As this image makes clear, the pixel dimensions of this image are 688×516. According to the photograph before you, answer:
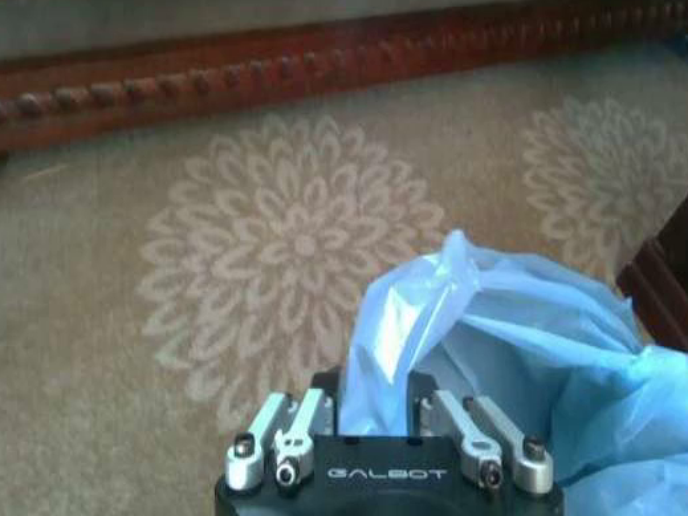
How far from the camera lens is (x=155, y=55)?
21.61 inches

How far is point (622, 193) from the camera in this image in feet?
2.474

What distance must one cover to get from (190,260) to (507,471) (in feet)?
1.757

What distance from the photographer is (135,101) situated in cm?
57.0

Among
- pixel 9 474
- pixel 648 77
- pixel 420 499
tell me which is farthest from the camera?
pixel 648 77

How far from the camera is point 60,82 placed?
52.7 centimetres

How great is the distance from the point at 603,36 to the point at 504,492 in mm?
922

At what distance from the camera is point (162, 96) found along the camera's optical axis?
579 mm

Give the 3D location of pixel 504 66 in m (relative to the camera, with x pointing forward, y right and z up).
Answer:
(0.898, 0.340, 0.303)

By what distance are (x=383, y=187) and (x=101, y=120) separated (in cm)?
40.8

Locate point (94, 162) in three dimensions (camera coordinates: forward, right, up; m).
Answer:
(0.659, -0.379, 0.109)

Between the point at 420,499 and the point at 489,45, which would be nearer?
the point at 420,499

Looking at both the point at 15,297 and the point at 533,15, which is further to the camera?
the point at 533,15

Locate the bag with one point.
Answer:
[558, 361]

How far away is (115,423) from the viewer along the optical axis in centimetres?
48.3

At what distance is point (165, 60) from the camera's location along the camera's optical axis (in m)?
0.556

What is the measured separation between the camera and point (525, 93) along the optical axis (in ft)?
2.852

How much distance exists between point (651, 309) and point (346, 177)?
1.540ft
